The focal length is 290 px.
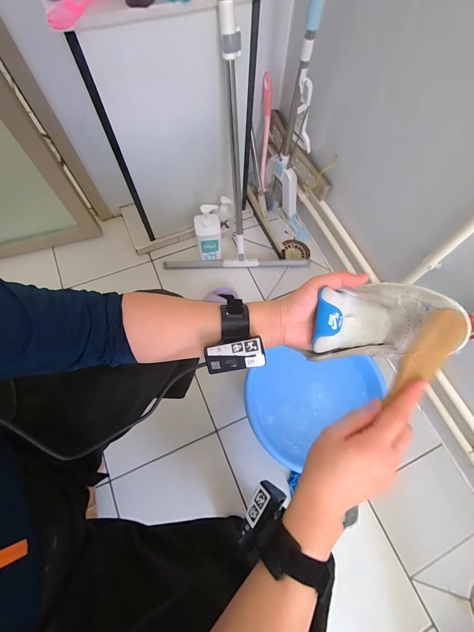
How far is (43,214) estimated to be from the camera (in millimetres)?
961

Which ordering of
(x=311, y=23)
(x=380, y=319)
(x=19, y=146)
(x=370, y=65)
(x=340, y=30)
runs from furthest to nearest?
(x=19, y=146) → (x=370, y=65) → (x=340, y=30) → (x=311, y=23) → (x=380, y=319)

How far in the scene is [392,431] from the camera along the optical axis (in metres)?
0.28

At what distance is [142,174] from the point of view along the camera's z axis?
0.89 metres

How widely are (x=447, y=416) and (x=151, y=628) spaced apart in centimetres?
79.5

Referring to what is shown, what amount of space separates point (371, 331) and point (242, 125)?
624mm

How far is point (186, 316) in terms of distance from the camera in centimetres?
35.1

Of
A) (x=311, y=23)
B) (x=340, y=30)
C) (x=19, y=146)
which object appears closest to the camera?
(x=311, y=23)

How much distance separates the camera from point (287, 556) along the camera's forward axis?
26.2cm

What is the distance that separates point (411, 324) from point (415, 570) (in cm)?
75.7

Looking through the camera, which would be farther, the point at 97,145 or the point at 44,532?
the point at 97,145

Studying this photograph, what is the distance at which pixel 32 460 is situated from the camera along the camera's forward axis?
36.9cm

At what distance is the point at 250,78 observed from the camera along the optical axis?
0.60 meters

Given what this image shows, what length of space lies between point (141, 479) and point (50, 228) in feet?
2.82

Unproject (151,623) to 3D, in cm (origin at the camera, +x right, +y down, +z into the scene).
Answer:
(-9.1, 33.0, 31.0)

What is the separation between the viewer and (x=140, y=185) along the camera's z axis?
919mm

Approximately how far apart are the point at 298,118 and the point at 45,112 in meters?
0.70

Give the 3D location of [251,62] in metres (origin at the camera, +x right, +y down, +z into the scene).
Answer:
(0.031, -0.516, 0.579)

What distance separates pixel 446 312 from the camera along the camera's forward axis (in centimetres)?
29.2

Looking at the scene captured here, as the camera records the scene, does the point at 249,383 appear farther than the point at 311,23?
Yes

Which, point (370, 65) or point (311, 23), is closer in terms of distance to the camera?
point (311, 23)

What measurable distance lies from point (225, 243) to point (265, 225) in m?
0.17

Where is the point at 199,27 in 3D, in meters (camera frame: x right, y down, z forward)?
(-0.065, -0.518, 0.512)
